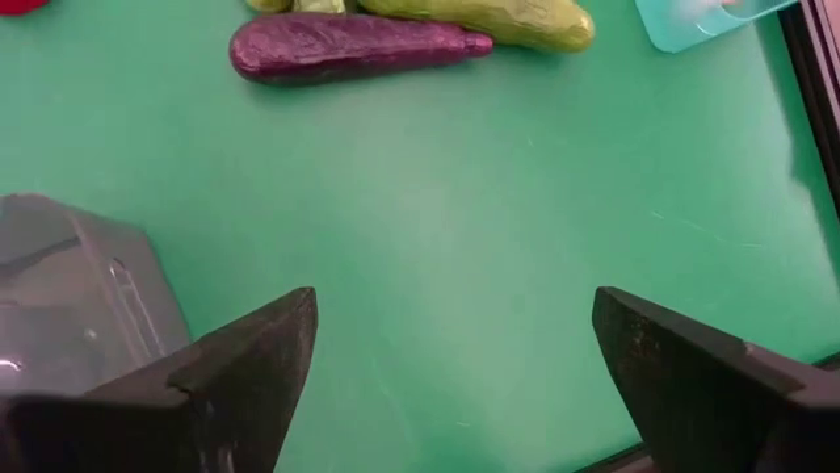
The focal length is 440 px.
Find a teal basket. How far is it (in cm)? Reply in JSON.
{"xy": [684, 21], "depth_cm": 30.4}
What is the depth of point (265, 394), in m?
0.079
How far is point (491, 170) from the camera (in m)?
0.312
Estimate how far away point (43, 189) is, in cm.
27.5
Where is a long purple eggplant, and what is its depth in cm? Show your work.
Location: (302, 47)
Endpoints: (230, 48), (491, 48)
Size in the image = 491 − 230 = 261 px
Physical size ≈ 16.4 cm
Distance from the camera = focal length × physical size ÷ size in the image = 440 × 16.4 ÷ 261 = 27.6 cm
